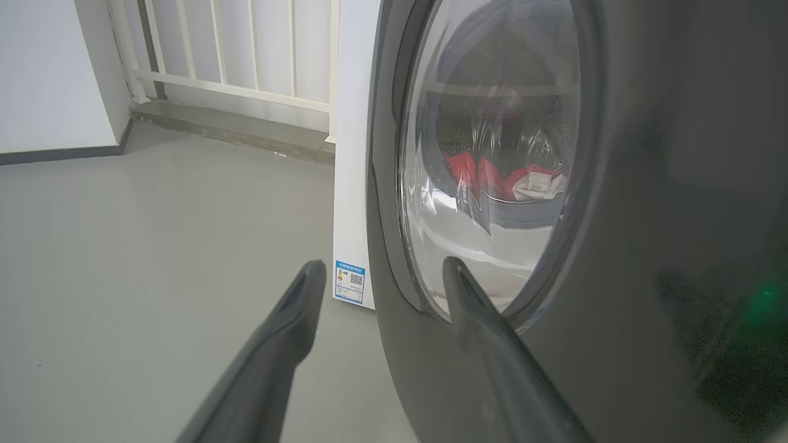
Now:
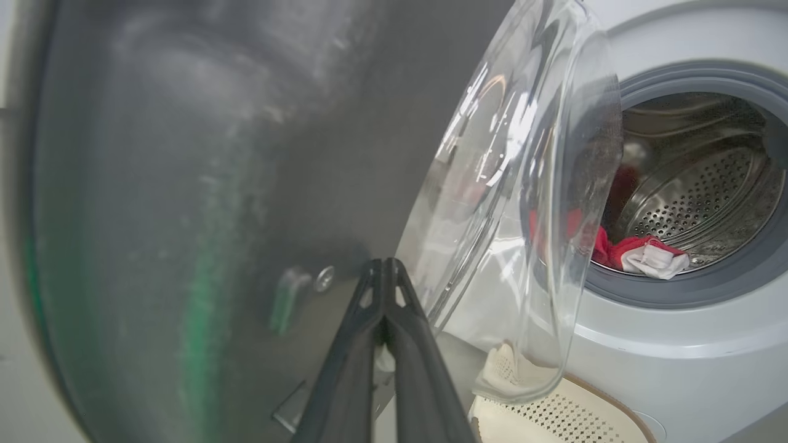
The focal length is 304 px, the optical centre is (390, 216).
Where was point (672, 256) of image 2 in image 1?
[551, 178]
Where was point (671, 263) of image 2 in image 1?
[551, 184]
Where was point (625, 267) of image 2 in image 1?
[517, 196]
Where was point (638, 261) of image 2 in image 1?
[526, 189]
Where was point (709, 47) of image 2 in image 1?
out of view
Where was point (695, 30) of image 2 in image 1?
out of view
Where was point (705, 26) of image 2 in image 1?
out of view
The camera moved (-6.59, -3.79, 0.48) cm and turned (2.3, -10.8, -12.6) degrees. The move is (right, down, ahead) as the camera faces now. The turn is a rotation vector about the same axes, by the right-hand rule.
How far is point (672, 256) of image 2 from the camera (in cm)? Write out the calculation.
Same point in image 1: (551, 178)
Lens distortion: too large to triangulate
Depth by eye ≈ 48.8 cm
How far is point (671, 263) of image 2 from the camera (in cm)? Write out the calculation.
Same point in image 1: (551, 184)
Lens distortion: too large to triangulate
Depth by eye ≈ 48.7 cm
